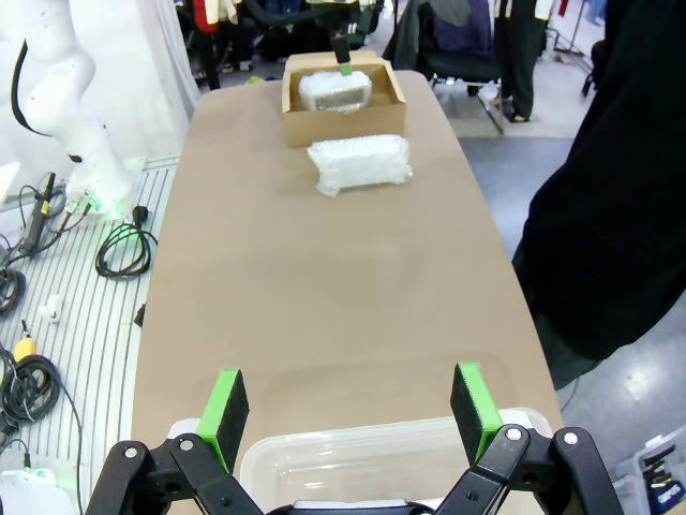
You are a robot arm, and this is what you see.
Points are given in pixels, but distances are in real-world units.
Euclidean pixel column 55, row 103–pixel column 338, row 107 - 624 millimeters
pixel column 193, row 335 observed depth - 547 millimeters
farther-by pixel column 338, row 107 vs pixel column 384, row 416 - 330 millimeters
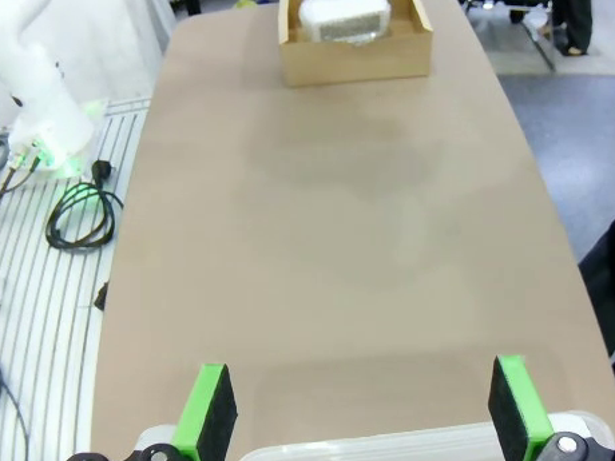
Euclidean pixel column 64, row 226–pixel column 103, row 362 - 408 millimeters
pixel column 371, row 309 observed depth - 545 millimeters
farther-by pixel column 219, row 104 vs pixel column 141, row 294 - 190 millimeters
